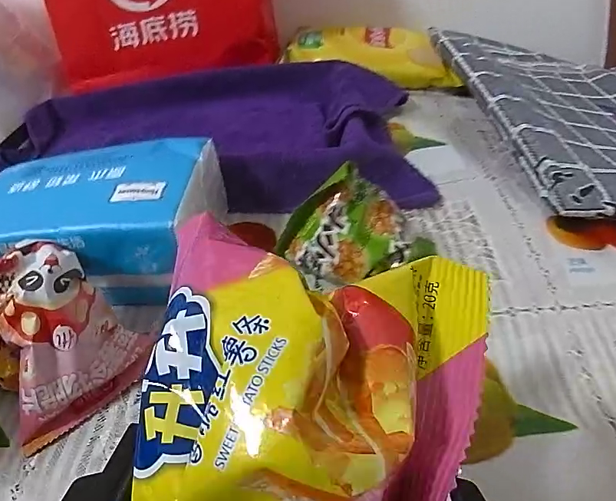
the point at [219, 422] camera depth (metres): 0.073
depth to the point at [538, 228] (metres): 0.264
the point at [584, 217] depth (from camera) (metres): 0.258
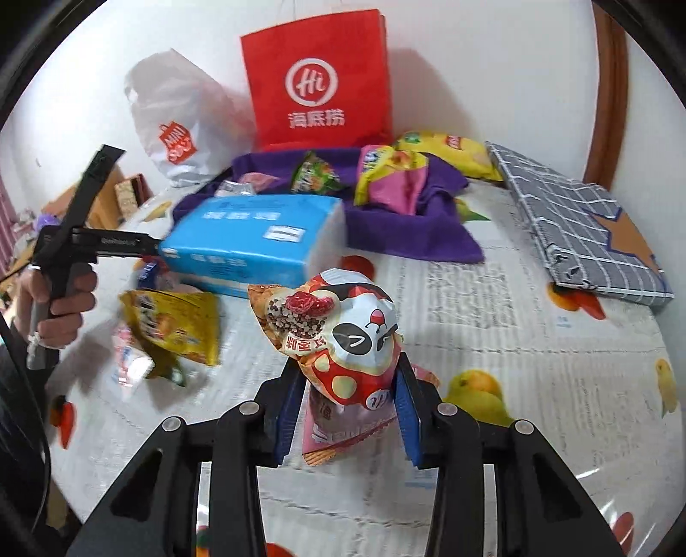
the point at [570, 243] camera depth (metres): 0.206
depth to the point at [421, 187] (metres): 0.267
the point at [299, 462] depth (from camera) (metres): 0.124
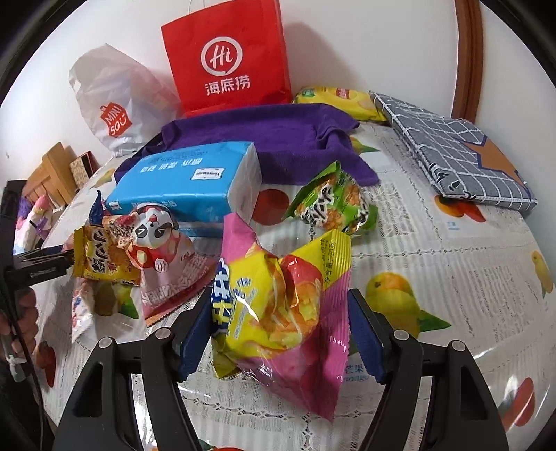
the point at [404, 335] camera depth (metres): 0.066
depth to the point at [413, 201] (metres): 0.198
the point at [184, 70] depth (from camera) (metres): 0.296
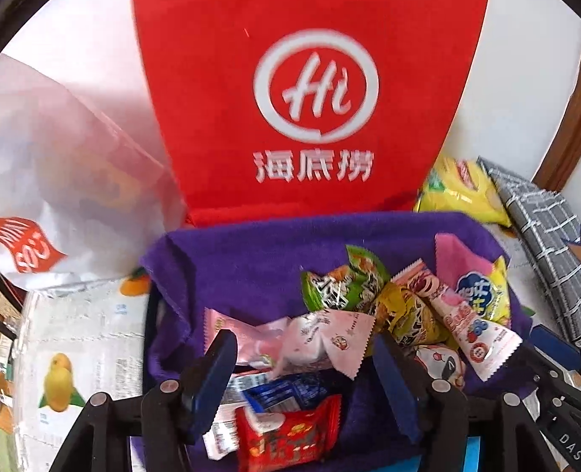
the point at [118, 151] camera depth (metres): 0.187
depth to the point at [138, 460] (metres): 0.120
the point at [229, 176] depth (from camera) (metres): 0.204
